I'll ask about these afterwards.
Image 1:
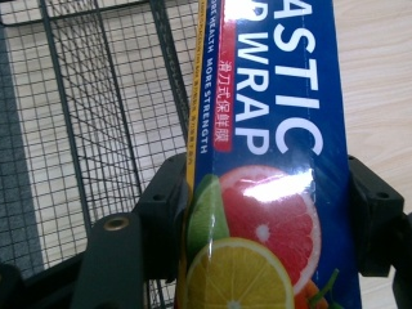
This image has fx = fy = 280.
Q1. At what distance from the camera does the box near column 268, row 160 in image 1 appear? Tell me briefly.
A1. Approximately 0.08 meters.

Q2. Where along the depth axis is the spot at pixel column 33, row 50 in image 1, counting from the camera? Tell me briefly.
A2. Maybe 0.35 meters.

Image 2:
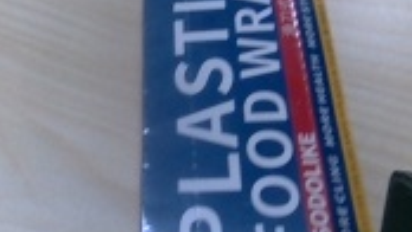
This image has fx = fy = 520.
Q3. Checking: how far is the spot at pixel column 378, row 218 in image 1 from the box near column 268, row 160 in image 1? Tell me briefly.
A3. Best guess: 0.03 meters.

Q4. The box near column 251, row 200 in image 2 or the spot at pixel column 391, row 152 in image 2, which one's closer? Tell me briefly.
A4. Pretty sure it's the box near column 251, row 200 in image 2.

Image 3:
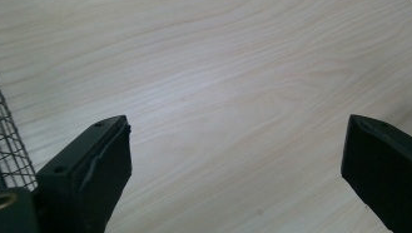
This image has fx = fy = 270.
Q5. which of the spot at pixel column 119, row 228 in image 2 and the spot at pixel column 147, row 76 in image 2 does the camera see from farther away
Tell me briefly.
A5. That would be the spot at pixel column 119, row 228 in image 2.

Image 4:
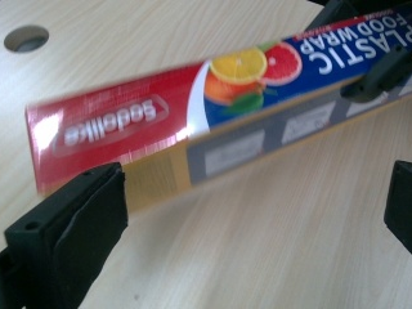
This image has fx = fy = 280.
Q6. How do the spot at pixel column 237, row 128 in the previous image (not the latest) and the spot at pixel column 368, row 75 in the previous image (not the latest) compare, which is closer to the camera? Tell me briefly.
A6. The spot at pixel column 237, row 128 in the previous image (not the latest) is closer.

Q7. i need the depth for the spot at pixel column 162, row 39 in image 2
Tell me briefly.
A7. The depth is 0.13 meters.

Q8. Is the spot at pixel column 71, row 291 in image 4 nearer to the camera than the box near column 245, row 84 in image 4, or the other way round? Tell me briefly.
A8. The spot at pixel column 71, row 291 in image 4, I think.

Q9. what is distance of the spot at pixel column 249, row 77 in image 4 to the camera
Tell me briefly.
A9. About 0.15 meters.

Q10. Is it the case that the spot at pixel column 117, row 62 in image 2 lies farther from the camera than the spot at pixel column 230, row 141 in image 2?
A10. Yes.

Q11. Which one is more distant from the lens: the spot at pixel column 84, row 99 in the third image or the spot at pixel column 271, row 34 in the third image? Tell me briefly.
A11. It's the spot at pixel column 271, row 34 in the third image.

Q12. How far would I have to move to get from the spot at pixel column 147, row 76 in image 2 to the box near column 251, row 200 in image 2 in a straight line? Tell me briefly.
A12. approx 0.04 meters

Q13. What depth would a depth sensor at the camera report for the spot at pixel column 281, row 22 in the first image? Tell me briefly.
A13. 0.10 meters.

